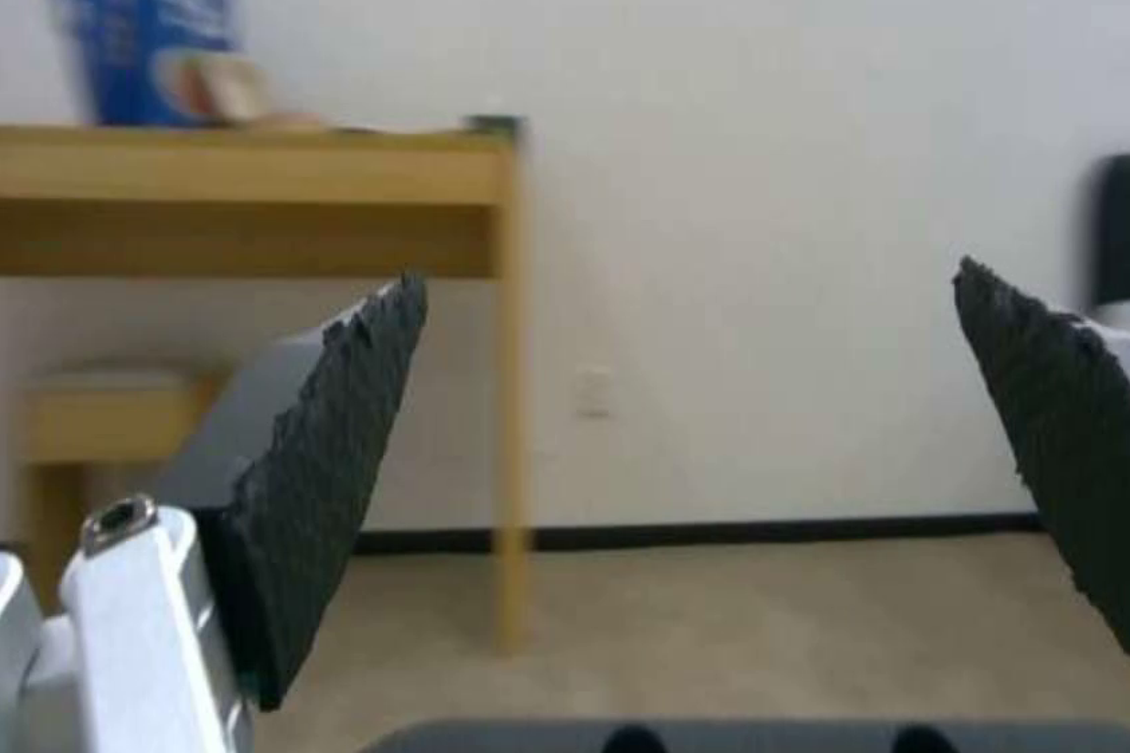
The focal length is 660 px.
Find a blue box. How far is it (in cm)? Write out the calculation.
Pixel: (145, 22)
Endpoints: (67, 37), (233, 10)
Size in the image = √((233 − 67)² + (37 − 10)²) = 168 px
True size ≈ 34.3 cm
Distance from the camera = focal length × true size / size in the image = 660 × 34.3 / 168 = 134.7 cm
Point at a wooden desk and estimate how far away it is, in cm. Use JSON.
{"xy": [266, 173], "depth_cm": 127.0}
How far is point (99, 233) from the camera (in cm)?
159.2
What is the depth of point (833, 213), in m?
1.887
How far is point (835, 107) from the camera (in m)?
1.871
